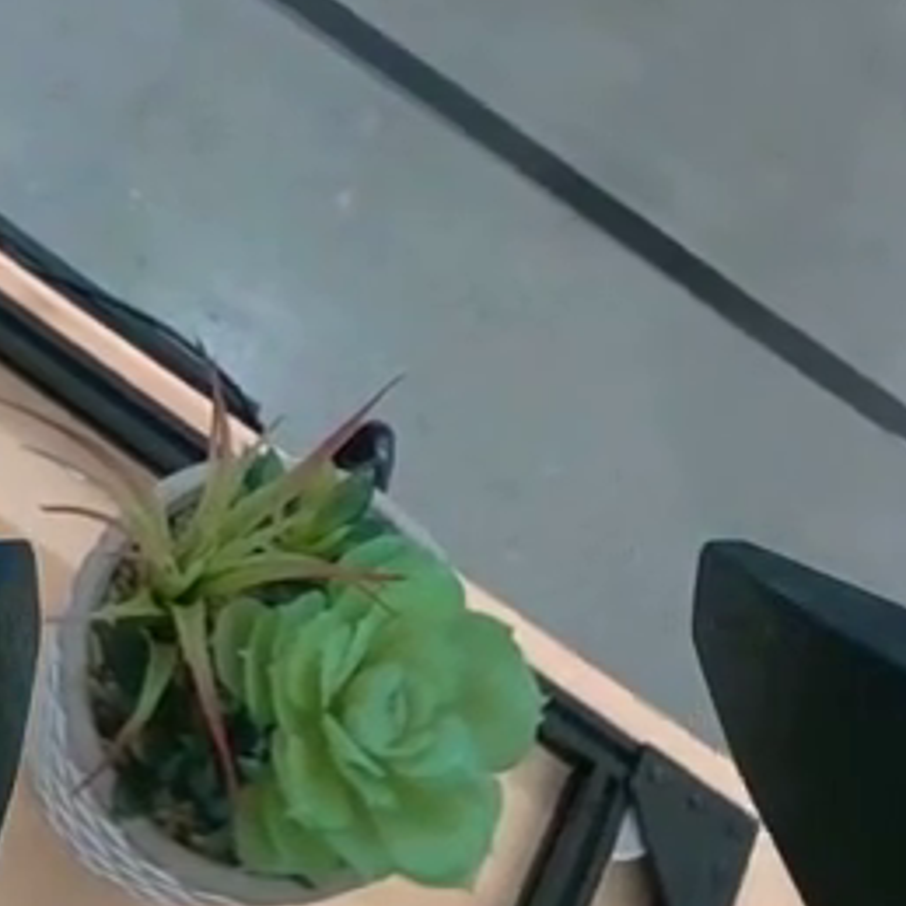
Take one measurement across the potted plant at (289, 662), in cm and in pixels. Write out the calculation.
Actual size: about 12.1 cm
Edge pixels: (278, 902), (300, 459)
Apparent size = sqrt((300 - 278)^2 + (902 - 459)^2) = 444 px
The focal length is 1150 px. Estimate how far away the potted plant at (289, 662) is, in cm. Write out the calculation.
Distance = focal length * actual size / apparent size = 1150 * 12.1 / 444 = 31.3 cm
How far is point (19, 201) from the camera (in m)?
1.57
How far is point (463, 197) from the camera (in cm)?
184.6
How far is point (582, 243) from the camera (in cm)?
189.2
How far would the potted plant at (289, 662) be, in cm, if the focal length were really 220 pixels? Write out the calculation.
Distance = focal length * actual size / apparent size = 220 * 12.1 / 444 = 6.0 cm
